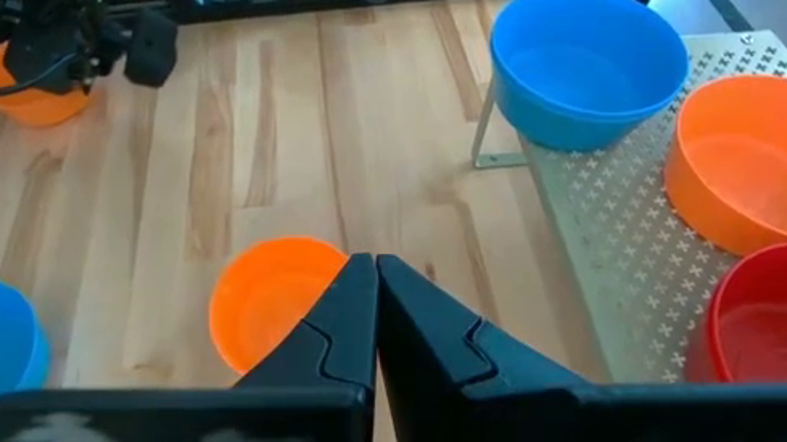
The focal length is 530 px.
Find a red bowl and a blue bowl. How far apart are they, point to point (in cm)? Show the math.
Red bowl: pixel (773, 335), depth ≈ 26.7 cm
Blue bowl: pixel (589, 57), depth ≈ 37.3 cm
Offset across the image ≈ 17.7 cm
Depth offset = 37.3 - 26.7 = 10.6 cm
Total distance = sqrt(offset across the image^2 + depth offset^2) = sqrt(17.7^2 + 10.6^2) = 20.6 cm
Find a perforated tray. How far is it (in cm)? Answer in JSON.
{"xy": [651, 269], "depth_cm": 30.1}
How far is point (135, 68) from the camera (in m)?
0.50
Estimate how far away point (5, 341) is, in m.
0.42
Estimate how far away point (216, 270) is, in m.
0.46
